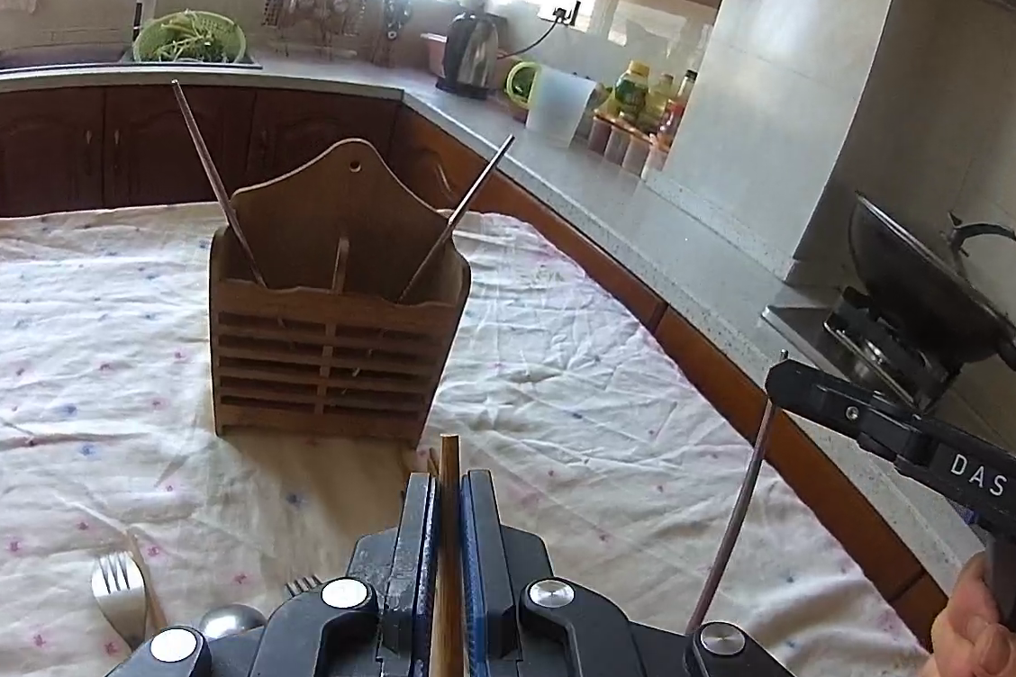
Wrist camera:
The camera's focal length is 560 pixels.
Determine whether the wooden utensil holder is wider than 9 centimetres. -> Yes
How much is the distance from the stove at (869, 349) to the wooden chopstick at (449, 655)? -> 76.5 centimetres
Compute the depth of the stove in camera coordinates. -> 59.6 centimetres
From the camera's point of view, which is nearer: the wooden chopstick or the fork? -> The wooden chopstick
